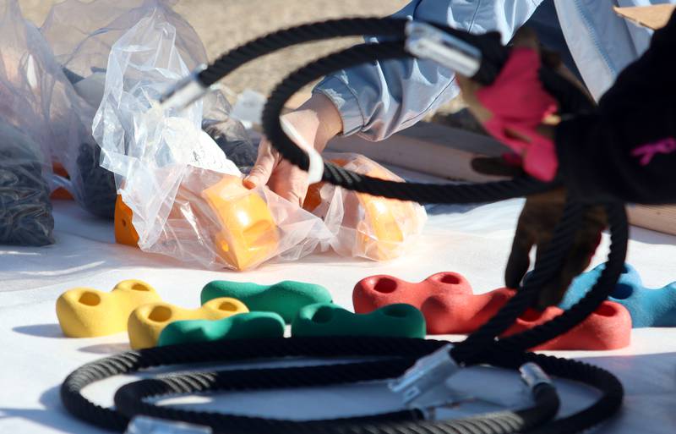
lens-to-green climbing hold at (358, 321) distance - 2.01m
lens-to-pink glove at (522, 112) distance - 1.54m
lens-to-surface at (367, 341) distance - 1.97m
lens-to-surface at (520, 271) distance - 1.84m
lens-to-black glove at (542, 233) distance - 1.79m
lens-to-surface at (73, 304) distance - 2.03m
